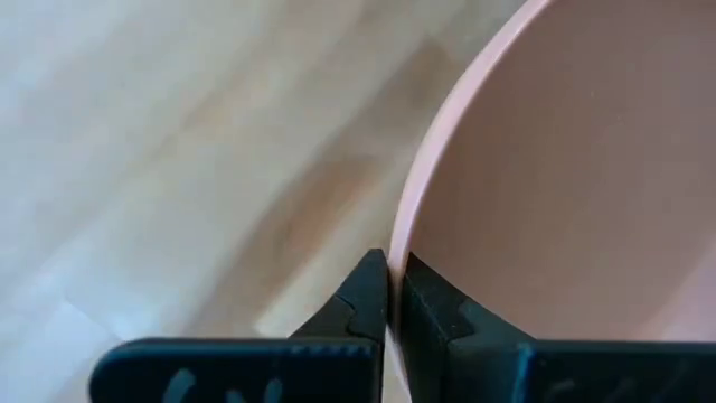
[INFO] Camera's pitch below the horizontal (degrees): 73
